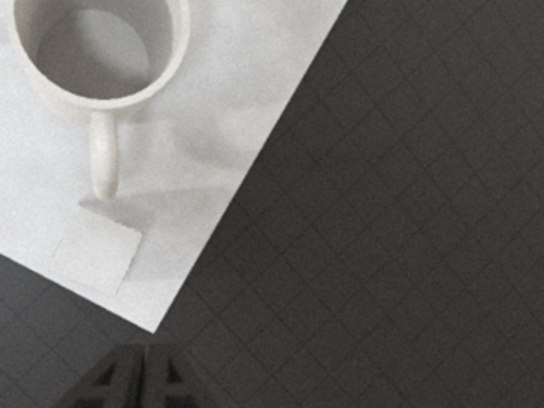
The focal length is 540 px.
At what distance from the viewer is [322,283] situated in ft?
1.11

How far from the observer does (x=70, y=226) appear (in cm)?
25.0

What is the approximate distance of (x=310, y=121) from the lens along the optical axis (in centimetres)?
32.8

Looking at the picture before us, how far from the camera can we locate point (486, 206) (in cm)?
37.5

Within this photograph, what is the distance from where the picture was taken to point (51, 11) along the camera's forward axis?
250 millimetres

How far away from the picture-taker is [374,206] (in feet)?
1.14

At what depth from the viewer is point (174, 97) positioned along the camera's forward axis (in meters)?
0.30
